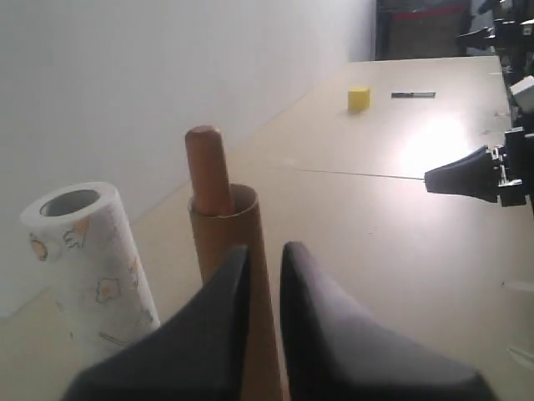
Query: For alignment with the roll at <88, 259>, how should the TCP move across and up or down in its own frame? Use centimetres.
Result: Go 15 centimetres to the left and 11 centimetres down.
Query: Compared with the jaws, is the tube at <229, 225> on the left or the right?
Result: Left, as far as I can tell.
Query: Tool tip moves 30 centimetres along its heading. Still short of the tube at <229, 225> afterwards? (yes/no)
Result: no
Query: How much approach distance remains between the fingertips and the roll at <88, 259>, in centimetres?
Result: Around 20 centimetres to go.
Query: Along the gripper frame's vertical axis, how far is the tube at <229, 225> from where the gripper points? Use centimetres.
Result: The up/down offset of the tube at <229, 225> from the tool axis, in the end effector's frame, is 5 centimetres down.
